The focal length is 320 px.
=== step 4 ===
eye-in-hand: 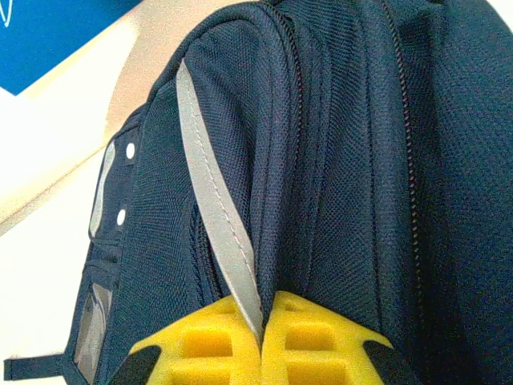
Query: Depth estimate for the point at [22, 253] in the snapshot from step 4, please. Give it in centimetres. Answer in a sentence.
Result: The point at [22, 253] in the snapshot from step 4 appears at a camera distance of 46.3 cm.
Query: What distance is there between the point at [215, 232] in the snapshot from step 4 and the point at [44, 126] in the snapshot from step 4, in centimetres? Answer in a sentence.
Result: The real-world distance between the point at [215, 232] in the snapshot from step 4 and the point at [44, 126] in the snapshot from step 4 is approximately 45.2 cm.
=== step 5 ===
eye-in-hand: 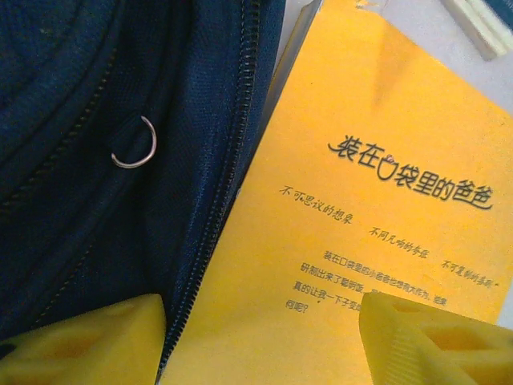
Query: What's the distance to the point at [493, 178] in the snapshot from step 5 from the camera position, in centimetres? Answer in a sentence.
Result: Relative to the camera, the point at [493, 178] in the snapshot from step 5 sits at a depth of 14.2 cm.
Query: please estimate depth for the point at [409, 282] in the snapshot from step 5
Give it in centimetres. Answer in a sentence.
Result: The point at [409, 282] in the snapshot from step 5 is at a depth of 13.0 cm.
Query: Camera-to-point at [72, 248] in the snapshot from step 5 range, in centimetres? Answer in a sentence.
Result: From where the picture was taken, the point at [72, 248] in the snapshot from step 5 is about 8.0 cm away.
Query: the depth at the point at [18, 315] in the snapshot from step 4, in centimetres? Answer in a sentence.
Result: Seen from the camera, the point at [18, 315] in the snapshot from step 4 lies at a depth of 42.9 cm.
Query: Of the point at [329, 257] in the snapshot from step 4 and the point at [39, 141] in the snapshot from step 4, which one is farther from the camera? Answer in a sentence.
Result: Ranking the point at [39, 141] in the snapshot from step 4 and the point at [329, 257] in the snapshot from step 4 by depth, the farther comes out as the point at [39, 141] in the snapshot from step 4.
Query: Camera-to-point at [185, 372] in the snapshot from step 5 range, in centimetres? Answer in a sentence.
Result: The point at [185, 372] in the snapshot from step 5 sits 10.4 cm from the camera.
